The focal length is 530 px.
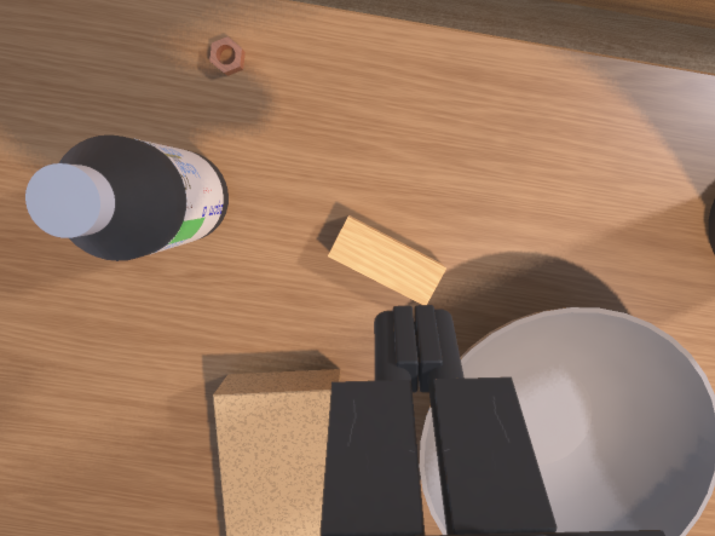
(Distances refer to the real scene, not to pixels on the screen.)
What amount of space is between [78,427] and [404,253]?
0.269 meters

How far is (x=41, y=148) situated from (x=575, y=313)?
364 millimetres

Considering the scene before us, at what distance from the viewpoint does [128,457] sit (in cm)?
39.6

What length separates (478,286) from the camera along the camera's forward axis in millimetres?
375

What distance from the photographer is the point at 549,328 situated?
35.5 centimetres

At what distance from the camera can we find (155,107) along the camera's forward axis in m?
0.360

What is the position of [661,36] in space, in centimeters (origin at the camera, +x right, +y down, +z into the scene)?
(67.4, -51.2, 117.3)

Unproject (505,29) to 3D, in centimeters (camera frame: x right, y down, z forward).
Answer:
(32.6, -52.4, 117.5)

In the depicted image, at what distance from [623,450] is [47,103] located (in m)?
0.462

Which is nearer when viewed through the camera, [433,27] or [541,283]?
[433,27]

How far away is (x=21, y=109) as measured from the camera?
0.361 m

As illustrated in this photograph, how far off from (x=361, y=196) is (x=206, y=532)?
0.911 ft

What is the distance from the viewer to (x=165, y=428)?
39.3 centimetres

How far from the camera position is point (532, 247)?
370mm

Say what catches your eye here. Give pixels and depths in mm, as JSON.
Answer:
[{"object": "box", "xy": [274, 451], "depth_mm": 351}, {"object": "bowl", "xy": [603, 420], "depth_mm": 382}, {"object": "block", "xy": [387, 260], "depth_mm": 350}, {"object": "bottle", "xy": [127, 197], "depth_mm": 243}, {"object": "nut", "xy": [222, 47], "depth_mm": 348}]

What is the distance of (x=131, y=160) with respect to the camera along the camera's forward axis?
0.251 meters
